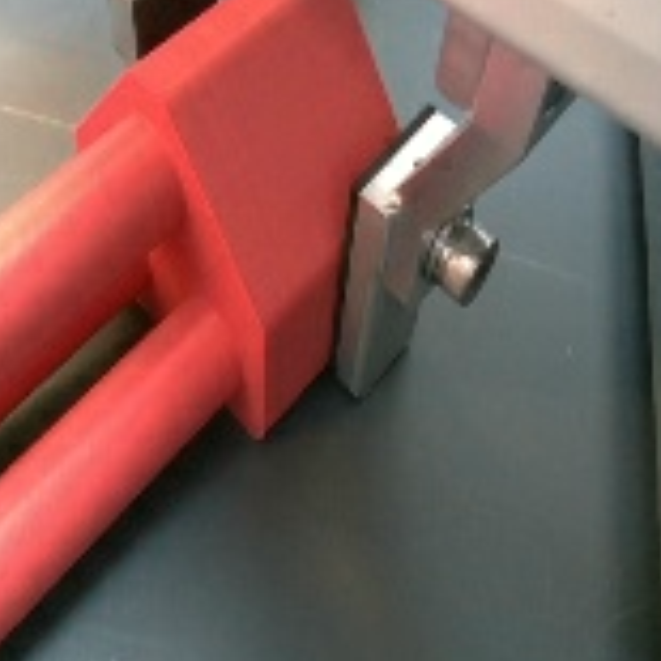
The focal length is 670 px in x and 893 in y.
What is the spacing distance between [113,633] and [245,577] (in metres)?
0.02

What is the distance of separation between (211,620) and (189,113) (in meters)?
0.06

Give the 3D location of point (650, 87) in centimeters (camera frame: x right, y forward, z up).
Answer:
(3.0, 6.8, 1.7)

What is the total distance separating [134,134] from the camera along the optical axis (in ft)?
0.37

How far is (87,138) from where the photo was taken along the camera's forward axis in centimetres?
12.9

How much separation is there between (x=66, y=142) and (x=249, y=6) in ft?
0.24

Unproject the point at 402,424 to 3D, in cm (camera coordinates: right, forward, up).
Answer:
(1.4, 13.5, -1.4)

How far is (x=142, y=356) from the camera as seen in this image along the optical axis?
0.12 meters

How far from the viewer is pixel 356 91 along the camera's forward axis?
0.13 meters

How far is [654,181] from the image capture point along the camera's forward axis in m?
0.17

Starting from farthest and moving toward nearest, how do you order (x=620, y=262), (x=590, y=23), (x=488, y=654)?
(x=620, y=262)
(x=488, y=654)
(x=590, y=23)

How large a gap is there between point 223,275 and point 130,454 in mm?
29

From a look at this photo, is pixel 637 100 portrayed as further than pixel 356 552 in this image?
No

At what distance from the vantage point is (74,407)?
11.6cm

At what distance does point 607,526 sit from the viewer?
13.0 cm

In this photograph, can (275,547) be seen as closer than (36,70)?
Yes

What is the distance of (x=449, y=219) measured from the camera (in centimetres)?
11.5

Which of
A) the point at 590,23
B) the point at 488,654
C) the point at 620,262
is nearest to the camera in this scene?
the point at 590,23

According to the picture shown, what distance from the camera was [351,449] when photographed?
131 millimetres

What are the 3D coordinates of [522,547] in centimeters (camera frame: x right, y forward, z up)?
(3.4, 12.5, -3.0)

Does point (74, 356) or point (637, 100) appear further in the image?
point (74, 356)

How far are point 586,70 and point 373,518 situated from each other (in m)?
0.07

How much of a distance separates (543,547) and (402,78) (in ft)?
0.37
